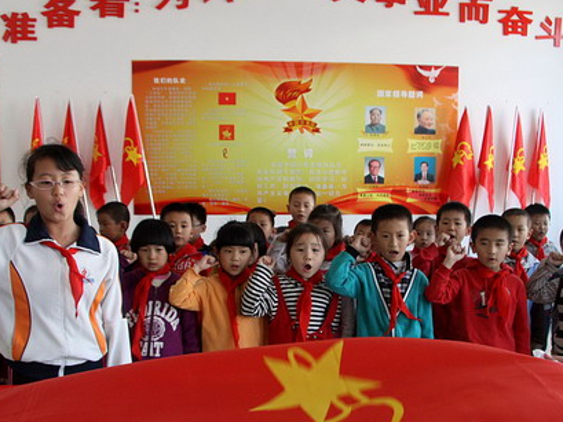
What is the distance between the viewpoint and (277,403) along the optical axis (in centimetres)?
117

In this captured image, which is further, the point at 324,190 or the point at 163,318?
the point at 324,190

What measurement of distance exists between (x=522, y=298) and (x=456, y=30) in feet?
10.4

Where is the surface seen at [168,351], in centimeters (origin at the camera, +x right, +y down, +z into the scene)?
(-46, 57, 210)

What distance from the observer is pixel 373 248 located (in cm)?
227

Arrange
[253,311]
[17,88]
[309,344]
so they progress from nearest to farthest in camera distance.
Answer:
[309,344] < [253,311] < [17,88]

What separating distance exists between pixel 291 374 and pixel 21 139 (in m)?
4.04

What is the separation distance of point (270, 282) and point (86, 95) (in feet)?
10.3

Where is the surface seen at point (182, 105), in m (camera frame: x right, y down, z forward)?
(-0.86, -0.92, 4.54)

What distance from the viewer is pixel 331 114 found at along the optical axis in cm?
465

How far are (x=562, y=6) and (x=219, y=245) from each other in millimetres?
4313

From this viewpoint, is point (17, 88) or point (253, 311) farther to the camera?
point (17, 88)

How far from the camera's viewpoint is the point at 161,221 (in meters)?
2.34

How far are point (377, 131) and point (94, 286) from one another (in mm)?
3635

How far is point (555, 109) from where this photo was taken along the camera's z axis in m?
4.84

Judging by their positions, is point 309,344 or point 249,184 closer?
point 309,344

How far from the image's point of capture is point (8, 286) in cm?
139

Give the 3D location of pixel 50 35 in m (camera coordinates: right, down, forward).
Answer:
(-1.94, -1.48, 4.41)

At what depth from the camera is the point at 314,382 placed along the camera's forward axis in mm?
1229

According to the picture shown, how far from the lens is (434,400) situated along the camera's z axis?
1.11 metres

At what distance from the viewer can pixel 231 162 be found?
4.63 metres

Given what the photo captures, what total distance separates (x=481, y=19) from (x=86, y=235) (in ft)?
14.3

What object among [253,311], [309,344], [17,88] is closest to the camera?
[309,344]
